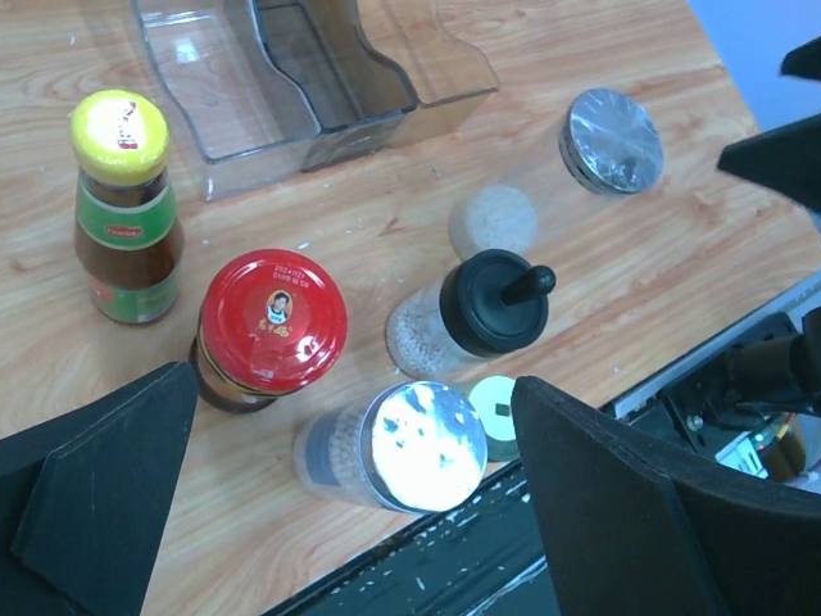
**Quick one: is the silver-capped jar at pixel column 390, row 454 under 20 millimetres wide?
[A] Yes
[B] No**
[B]

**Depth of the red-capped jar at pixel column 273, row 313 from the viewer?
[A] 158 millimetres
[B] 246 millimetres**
[B]

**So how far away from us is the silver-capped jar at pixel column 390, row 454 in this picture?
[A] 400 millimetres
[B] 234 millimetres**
[B]

